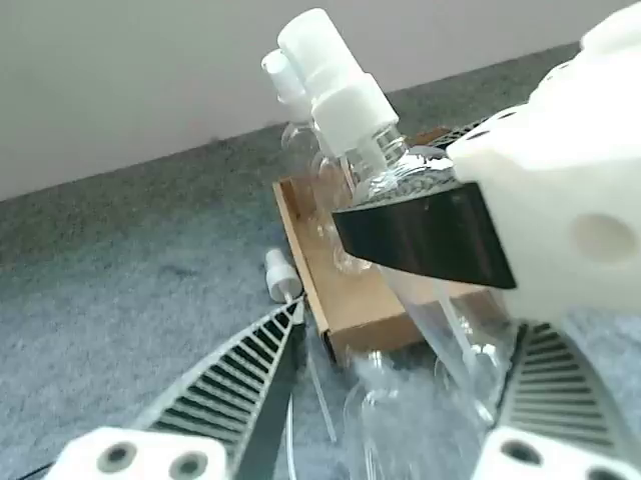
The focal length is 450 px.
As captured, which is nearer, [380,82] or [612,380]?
[612,380]

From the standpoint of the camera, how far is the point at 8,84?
417mm

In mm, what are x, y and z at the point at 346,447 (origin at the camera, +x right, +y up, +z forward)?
(14, -111, 242)

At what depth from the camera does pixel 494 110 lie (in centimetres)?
43.4

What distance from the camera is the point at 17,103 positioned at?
0.429 metres

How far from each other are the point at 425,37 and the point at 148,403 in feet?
1.389

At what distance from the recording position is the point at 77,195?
466 millimetres

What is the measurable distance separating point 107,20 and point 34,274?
231 millimetres

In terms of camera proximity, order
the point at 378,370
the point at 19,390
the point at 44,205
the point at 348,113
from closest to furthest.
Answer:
1. the point at 348,113
2. the point at 378,370
3. the point at 19,390
4. the point at 44,205

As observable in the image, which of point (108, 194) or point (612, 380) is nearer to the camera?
point (612, 380)

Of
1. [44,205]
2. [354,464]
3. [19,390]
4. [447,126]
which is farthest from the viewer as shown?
[44,205]

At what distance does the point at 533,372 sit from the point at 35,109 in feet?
1.618

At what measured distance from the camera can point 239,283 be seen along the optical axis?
0.339 metres

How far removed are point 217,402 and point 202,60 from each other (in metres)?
0.417

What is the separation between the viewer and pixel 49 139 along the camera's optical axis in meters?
0.459

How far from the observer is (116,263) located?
0.382 meters

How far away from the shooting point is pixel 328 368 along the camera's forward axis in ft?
0.908

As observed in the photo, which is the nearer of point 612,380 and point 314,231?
point 612,380

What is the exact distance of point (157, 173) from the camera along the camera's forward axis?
46.8cm

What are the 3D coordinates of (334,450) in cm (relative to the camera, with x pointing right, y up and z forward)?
(0.8, -11.2, 24.2)

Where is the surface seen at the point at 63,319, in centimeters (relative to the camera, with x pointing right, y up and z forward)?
(-19.6, -6.1, 34.8)

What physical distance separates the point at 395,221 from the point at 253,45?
38.0 cm

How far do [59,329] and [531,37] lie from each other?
0.535 m
